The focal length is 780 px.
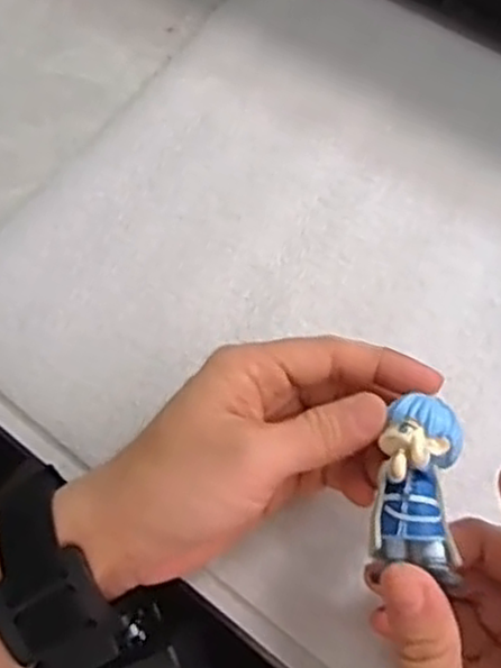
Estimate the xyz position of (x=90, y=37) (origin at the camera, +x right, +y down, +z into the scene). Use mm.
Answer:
(-88, -163, 403)

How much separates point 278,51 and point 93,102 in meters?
0.104

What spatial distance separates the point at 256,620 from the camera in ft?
1.052

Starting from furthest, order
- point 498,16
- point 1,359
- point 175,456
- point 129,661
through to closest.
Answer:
point 498,16, point 1,359, point 129,661, point 175,456

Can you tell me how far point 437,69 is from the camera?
0.409 m

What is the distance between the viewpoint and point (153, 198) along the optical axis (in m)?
0.369

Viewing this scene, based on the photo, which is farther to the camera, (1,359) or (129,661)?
(1,359)

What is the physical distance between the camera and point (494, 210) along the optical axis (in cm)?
37.9

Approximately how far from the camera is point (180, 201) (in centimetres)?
37.0

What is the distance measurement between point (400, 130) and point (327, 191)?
0.055 meters

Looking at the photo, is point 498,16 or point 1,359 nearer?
point 1,359

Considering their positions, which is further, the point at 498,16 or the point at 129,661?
the point at 498,16

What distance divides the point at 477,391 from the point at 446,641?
0.118m

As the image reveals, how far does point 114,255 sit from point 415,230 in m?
0.142

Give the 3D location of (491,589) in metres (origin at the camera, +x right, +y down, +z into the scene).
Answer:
(0.081, 0.083, 0.295)

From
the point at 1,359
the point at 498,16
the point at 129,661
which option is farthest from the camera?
the point at 498,16

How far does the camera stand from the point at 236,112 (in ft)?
1.277

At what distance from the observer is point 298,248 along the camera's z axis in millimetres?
366

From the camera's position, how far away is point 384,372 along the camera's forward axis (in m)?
0.301

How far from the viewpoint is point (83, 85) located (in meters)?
0.393

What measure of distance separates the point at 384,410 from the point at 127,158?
0.578 feet

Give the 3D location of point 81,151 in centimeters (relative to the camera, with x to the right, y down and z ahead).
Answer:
(-8.5, -9.2, 37.7)

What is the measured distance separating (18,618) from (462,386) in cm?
19.5
